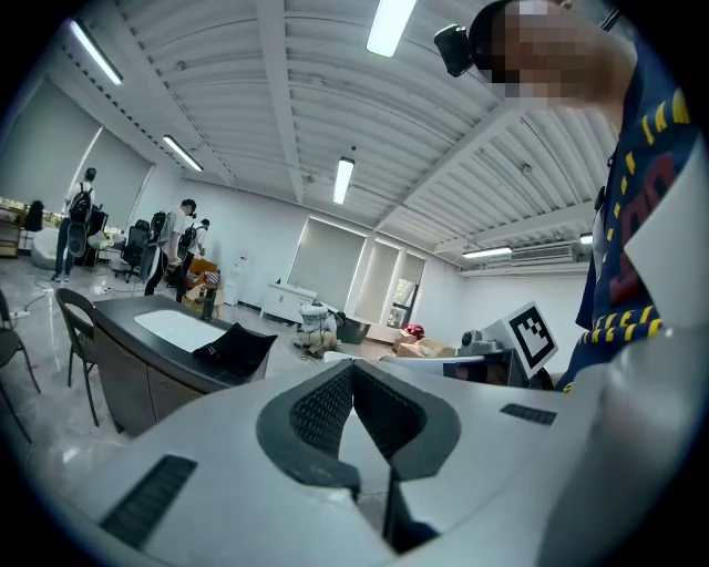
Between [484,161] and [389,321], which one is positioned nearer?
[484,161]

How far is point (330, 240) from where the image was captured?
4082 millimetres

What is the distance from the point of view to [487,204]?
198.0 centimetres

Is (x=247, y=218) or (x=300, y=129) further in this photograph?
(x=247, y=218)

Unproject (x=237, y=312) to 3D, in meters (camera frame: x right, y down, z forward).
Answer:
(-2.306, 0.671, 3.024)

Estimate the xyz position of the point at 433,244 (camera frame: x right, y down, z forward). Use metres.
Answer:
(2.279, -0.989, 4.257)

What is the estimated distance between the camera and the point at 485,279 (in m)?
3.96

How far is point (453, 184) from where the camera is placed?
194.0 cm

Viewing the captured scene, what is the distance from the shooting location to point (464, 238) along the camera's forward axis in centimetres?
319.1

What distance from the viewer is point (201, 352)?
1.384 ft

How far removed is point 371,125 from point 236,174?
3.46 m

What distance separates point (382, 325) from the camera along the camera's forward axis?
4392 mm

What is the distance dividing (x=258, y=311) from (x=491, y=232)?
5.12 m

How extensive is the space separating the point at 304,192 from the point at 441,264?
4209 millimetres

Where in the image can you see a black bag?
[233, 349]

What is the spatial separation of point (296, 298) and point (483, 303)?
4795 millimetres

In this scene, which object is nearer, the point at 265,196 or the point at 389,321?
the point at 265,196

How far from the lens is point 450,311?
463.9 centimetres
